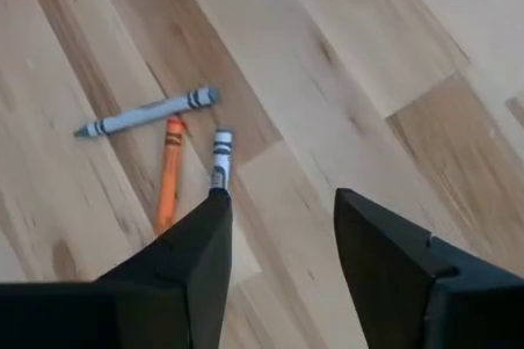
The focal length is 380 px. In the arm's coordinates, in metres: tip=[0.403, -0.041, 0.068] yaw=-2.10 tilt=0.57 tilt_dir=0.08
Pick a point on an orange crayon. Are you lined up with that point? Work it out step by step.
Orange crayon: pixel (174, 128)
Going straight down, the gripper lands at: (328, 193)
Error right in the image ≈ -0.078 m
Error up in the image ≈ 0.033 m
Image right, in the arm's axes = (cos(yaw), sin(yaw)) = (cos(-2.10), sin(-2.10)) = (-0.505, -0.863)
Image up, in the arm's axes = (-sin(yaw), cos(yaw)) = (0.863, -0.505)
Move = error right × image right + error up × image up = -0.078 × (-0.505, -0.863) + 0.033 × (0.863, -0.505) = (0.068, 0.051) m
New position = tip + move = (0.403, -0.041) + (0.068, 0.051) = (0.471, 0.010) m
Distance to move = √(0.068² + 0.051²) = 0.085 m
Lined up (within 0.02 m)? 0.085 ≥ 0.02, so no
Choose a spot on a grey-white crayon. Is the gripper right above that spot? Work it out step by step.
Grey-white crayon: pixel (201, 97)
Going straight down, the gripper lands at: (328, 193)
Error right in the image ≈ -0.063 m
Error up in the image ≈ 0.048 m
Image right, in the arm's axes = (cos(yaw), sin(yaw)) = (cos(-2.10), sin(-2.10)) = (-0.505, -0.863)
Image up, in the arm's axes = (-sin(yaw), cos(yaw)) = (0.863, -0.505)
Move = error right × image right + error up × image up = -0.063 × (-0.505, -0.863) + 0.048 × (0.863, -0.505) = (0.073, 0.030) m
New position = tip + move = (0.403, -0.041) + (0.073, 0.030) = (0.476, -0.011) m
Distance to move = √(0.073² + 0.030²) = 0.079 m
Lined up (within 0.02 m)? 0.079 ≥ 0.02, so no
